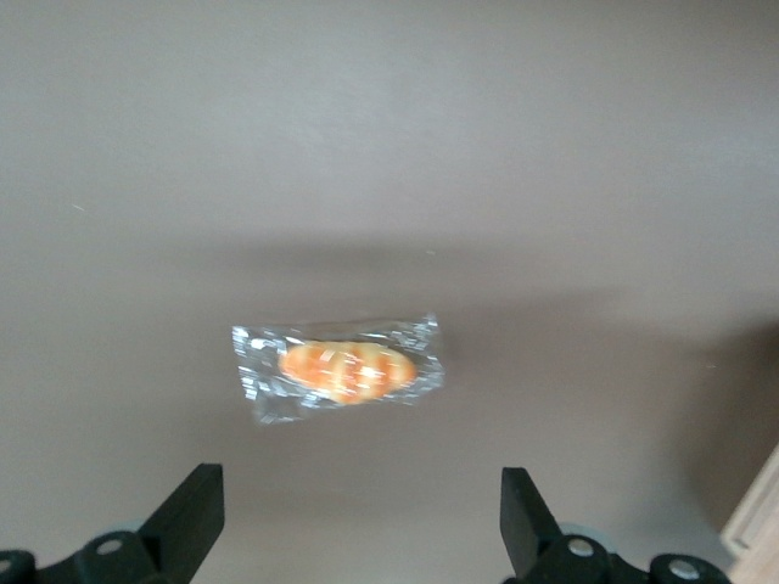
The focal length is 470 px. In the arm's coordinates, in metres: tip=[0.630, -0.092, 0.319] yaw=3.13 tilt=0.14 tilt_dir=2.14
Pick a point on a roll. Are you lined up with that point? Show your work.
Roll: at (346, 371)
Where the gripper would land: (353, 261)
Offset right in the image ≈ -0.011 m
Offset up in the image ≈ -0.101 m
Image right, in the arm's axes = (cos(yaw), sin(yaw)) = (cos(3.13), sin(3.13)) = (-1.000, 0.012)
Image up, in the arm's axes = (-sin(yaw), cos(yaw)) = (-0.012, -1.000)
Move = offset right * image right + offset up * image up = -0.011 * (-1.000, 0.012) + (-0.101) * (-0.012, -1.000) = (0.012, 0.101) m
New position = tip + move = (0.630, -0.092) + (0.012, 0.101) = (0.642, 0.009) m
Distance to move = sqrt(0.012^2 + 0.101^2) = 0.102 m
Lined up (within 0.02 m)? 0.102 >= 0.02, so no
